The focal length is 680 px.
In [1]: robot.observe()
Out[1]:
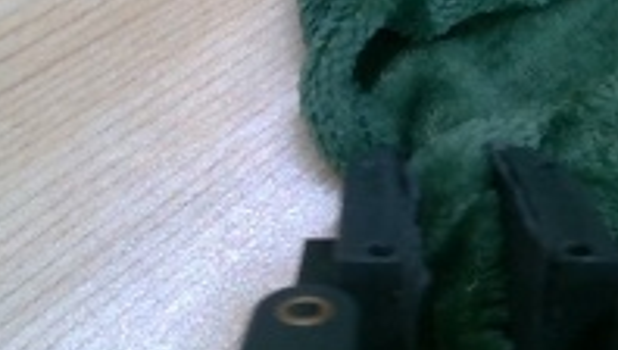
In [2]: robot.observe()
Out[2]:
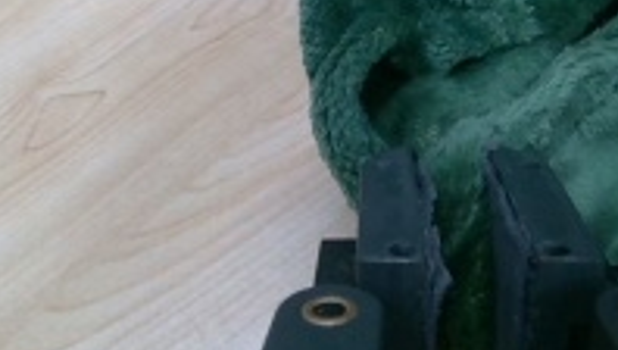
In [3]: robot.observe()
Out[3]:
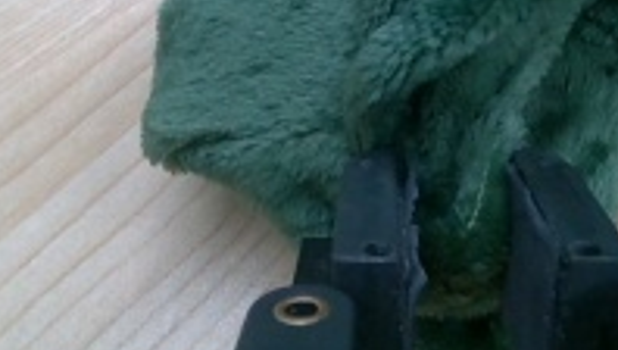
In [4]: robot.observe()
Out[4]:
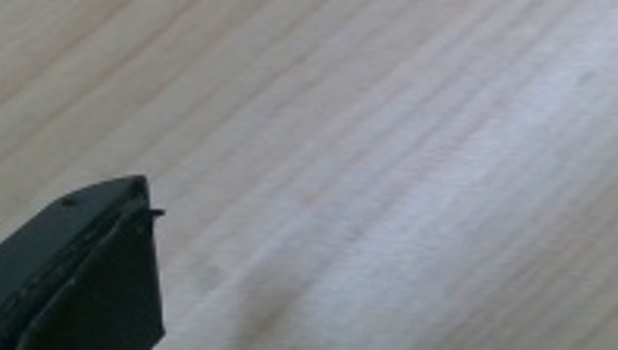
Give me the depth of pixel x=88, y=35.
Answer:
Along the camera's viewing axis, pixel x=88, y=35 is 15.5 cm out.
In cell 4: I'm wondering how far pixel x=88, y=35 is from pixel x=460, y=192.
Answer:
Taking depth into account, pixel x=460, y=192 and pixel x=88, y=35 are 8.8 cm apart.
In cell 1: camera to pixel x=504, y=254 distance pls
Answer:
From where the picture was taken, pixel x=504, y=254 is about 8.7 cm away.
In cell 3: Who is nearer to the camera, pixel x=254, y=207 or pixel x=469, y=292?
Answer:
Checking pixel x=254, y=207 against pixel x=469, y=292, the one with less depth is pixel x=469, y=292.
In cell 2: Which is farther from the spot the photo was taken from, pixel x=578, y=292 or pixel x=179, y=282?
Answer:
Between pixel x=179, y=282 and pixel x=578, y=292, the one that lies farther from the camera is pixel x=179, y=282.
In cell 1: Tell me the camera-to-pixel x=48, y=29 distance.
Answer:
Measured from the camera, pixel x=48, y=29 is 12.1 cm away.
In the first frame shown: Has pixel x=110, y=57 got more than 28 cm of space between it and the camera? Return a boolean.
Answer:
false
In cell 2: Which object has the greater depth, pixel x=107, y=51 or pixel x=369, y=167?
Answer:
Looking at pixel x=107, y=51 and pixel x=369, y=167, the one further back is pixel x=107, y=51.
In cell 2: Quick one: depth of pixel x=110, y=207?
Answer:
Pixel x=110, y=207 is at a depth of 22.2 cm.
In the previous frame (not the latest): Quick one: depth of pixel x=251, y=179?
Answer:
Along the camera's viewing axis, pixel x=251, y=179 is 10.2 cm out.
